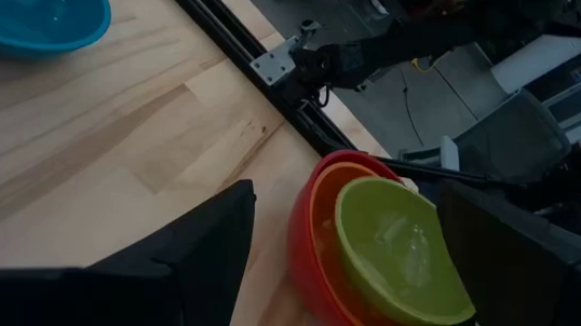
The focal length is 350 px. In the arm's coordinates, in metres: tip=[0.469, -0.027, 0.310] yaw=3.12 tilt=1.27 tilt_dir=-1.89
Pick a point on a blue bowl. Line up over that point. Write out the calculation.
Blue bowl: pixel (40, 2)
Going straight down, the gripper lands: below the picture
Error right in the picture ~ -0.180 m
Error up in the picture ~ 0.298 m
Picture right, in the arm's axes = (cos(yaw), sin(yaw)) = (cos(3.12), sin(3.12)) = (-1.000, 0.022)
Picture up, in the arm's axes = (-sin(yaw), cos(yaw)) = (-0.022, -1.000)
Move = error right * picture right + error up * picture up = -0.180 * (-1.000, 0.022) + 0.298 * (-0.022, -1.000) = (0.173, -0.302) m
New position = tip + move = (0.469, -0.027) + (0.173, -0.302) = (0.642, -0.329) m
Length of the move = sqrt(0.173**2 + (-0.302)**2) = 0.348 m
Already lined up (within 0.02 m)? 0.348 >= 0.02, so no
